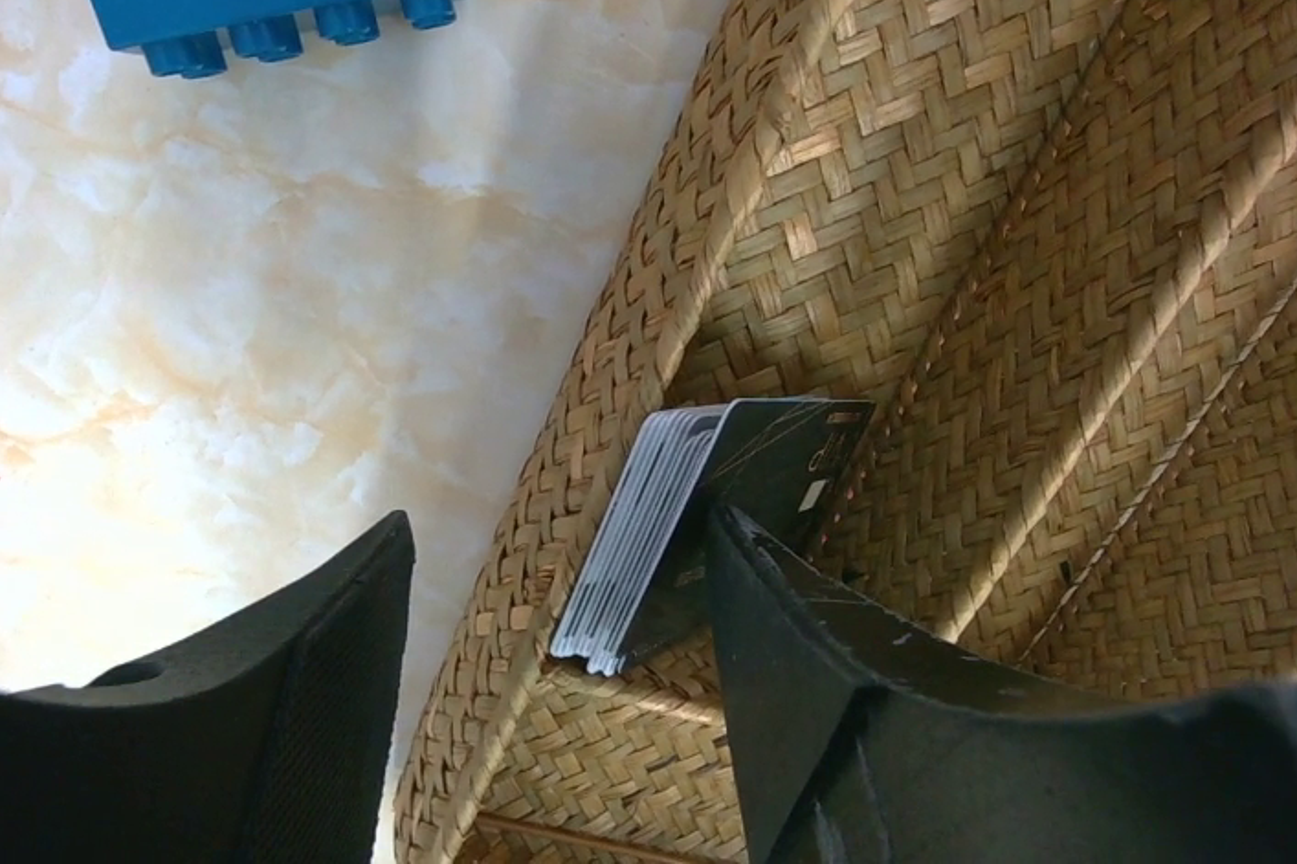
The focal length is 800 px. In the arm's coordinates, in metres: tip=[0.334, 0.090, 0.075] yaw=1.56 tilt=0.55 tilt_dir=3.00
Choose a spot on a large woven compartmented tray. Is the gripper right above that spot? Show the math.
Large woven compartmented tray: at (980, 221)
Where the gripper would land: (561, 517)
Gap right in the picture ≈ 0.107 m
Gap up in the picture ≈ 0.052 m
Picture right, in the arm's axes = (cos(yaw), sin(yaw)) = (cos(1.56), sin(1.56)) = (0.011, 1.000)
Picture up, in the arm's axes = (-sin(yaw), cos(yaw)) = (-1.000, 0.011)
Move = gap right × picture right + gap up × picture up = 0.107 × (0.011, 1.000) + 0.052 × (-1.000, 0.011) = (-0.051, 0.108) m
New position = tip + move = (0.334, 0.090) + (-0.051, 0.108) = (0.283, 0.198) m
Length of the move = √((-0.051)² + 0.108²) = 0.119 m
Lined up (within 0.02 m)? 0.119 ≥ 0.02, so no
